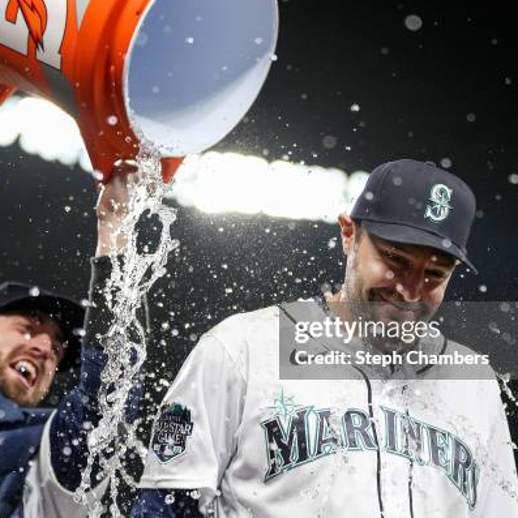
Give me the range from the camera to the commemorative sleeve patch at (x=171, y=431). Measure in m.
Its depth is about 2.240 metres.
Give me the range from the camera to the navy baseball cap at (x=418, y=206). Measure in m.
Its depth is about 2.375 metres.
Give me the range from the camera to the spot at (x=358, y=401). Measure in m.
Its depth is about 2.314 metres.
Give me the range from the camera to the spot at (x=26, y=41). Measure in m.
Its depth is about 2.239 metres.
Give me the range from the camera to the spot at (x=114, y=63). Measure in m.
Its depth is about 2.176 metres.
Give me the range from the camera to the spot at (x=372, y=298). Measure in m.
Its depth is about 2.335 metres.
